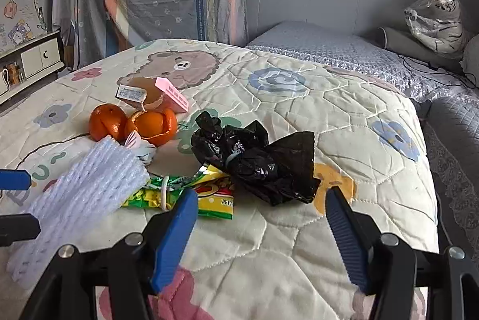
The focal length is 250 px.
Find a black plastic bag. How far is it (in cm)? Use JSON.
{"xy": [277, 171], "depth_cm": 20.4}
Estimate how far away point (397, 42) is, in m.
1.487
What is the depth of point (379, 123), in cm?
33.0
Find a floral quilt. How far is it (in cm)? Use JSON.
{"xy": [261, 306], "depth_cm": 12.8}
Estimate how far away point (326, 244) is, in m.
0.170
